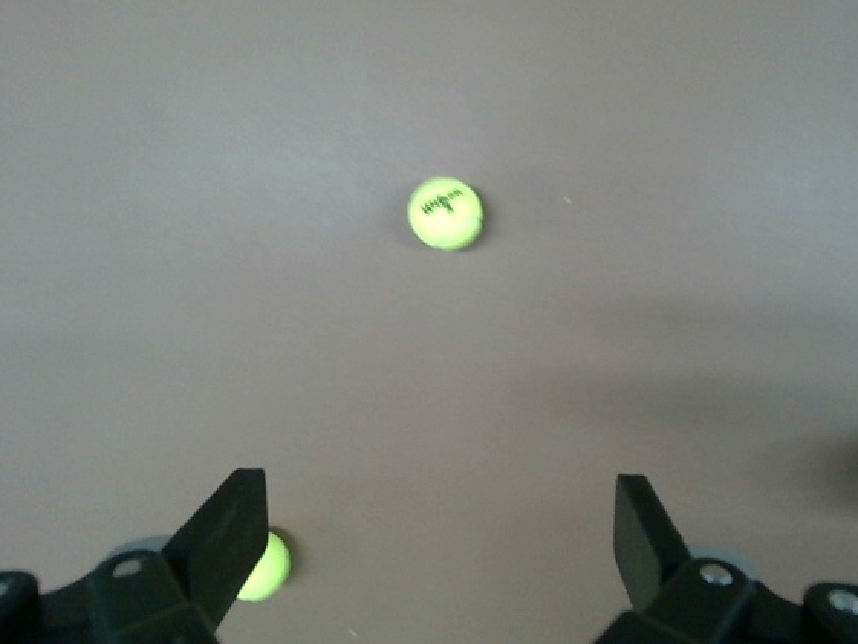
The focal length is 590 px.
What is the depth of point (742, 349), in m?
0.608
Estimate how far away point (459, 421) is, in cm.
62.9
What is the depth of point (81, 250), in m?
0.634
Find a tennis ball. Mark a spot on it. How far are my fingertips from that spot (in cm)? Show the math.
Where the fingertips would meet: at (441, 507), depth ≈ 16.4 cm
Tennis ball: at (445, 207), depth ≈ 55.0 cm
Ahead = object depth - fingertip depth = 55.0 - 16.4 = 38.6 cm
Right of the fingertips ≈ -2.0 cm
Down from the fingertips ≈ -13.3 cm
Distance = sqrt(ahead^2 + right^2 + down^2) = sqrt(38.6^2 + (-2.0)^2 + (-13.3)^2) = 40.9 cm
